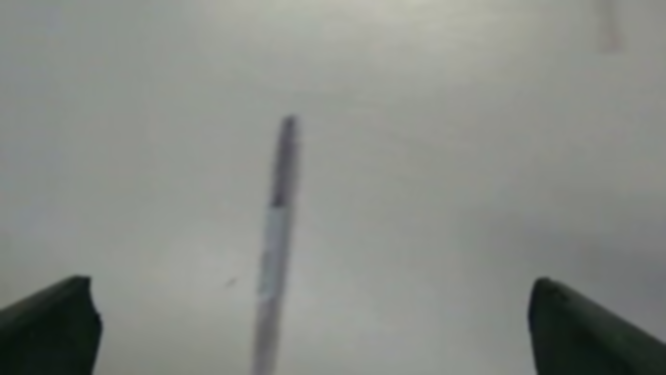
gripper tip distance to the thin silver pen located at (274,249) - 23.5 cm
